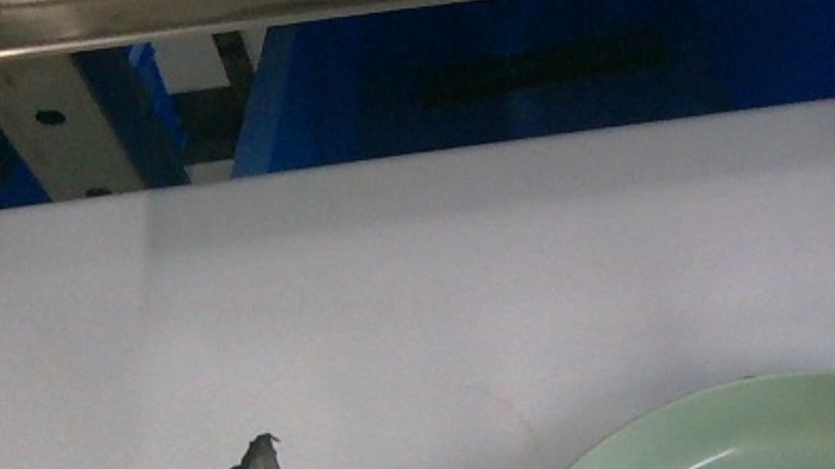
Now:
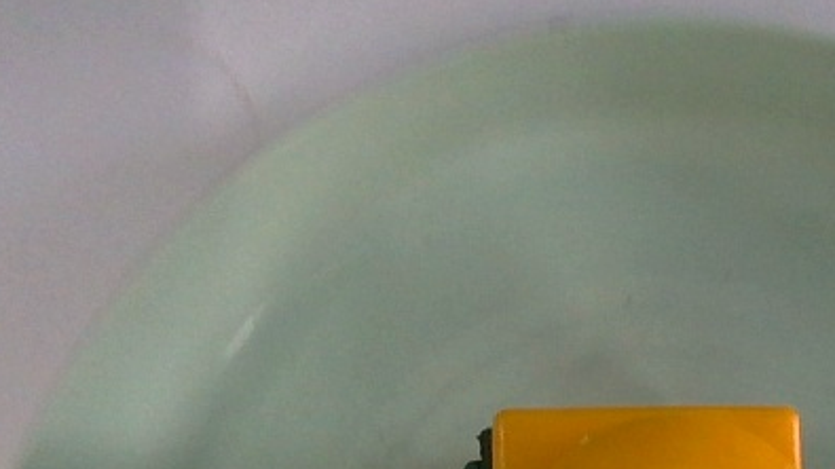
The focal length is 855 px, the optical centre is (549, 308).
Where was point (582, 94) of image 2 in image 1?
[760, 419]
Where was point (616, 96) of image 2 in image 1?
[781, 420]
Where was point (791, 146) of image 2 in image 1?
out of view
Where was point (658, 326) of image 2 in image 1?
out of view
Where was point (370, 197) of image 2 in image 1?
out of view
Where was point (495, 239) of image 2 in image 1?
out of view
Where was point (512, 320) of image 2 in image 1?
out of view
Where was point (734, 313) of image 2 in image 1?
out of view
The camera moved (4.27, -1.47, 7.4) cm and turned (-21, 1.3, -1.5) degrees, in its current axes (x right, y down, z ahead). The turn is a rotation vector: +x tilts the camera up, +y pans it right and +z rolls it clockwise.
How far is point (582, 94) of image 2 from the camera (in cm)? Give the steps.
Match in image 1: (760, 419)
Lens distortion: small
With the camera's turn undone = (760, 419) rotated by (21, -1.3, 1.5) degrees = (744, 107)
Disparity in x = 744 − 582 = 162 px
Pixels from centre = 744 − 549 = 195 px
Depth = (focal length × move right − pixels from centre × move ahead) ÷ disparity = (855 × 4.27 − 195 × 7.4) ÷ 162 = (3650.85 − 1443) ÷ 162 = 2207.85 ÷ 162 = 13.6 cm
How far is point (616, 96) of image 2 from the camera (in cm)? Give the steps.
Match in image 1: (781, 420)
Lens distortion: small
With the camera's turn undone = (781, 420) rotated by (21, -1.3, 1.5) degrees = (765, 108)
Disparity in x = 765 − 616 = 149 px
Pixels from centre = 765 − 549 = 216 px
Depth = (focal length × move right − pixels from centre × move ahead) ÷ disparity = (855 × 4.27 − 216 × 7.4) ÷ 149 = (3650.85 − 1598.4) ÷ 149 = 2052.45 ÷ 149 = 13.8 cm
